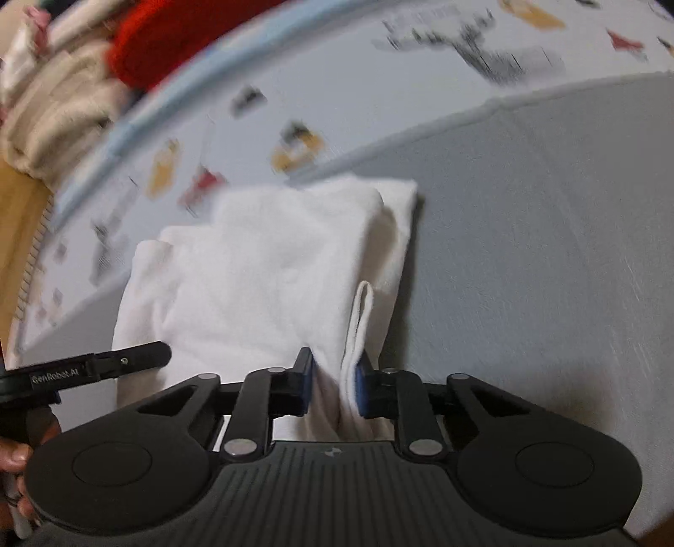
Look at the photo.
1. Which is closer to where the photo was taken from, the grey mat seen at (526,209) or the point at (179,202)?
I'd say the grey mat seen at (526,209).
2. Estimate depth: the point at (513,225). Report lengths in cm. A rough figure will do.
I'd say 19 cm.
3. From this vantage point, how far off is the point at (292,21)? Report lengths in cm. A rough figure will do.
It's 46 cm away.
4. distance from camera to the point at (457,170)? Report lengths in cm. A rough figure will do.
I'd say 22 cm.
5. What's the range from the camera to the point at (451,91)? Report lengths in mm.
About 253 mm from the camera.
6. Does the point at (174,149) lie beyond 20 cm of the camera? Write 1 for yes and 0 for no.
1
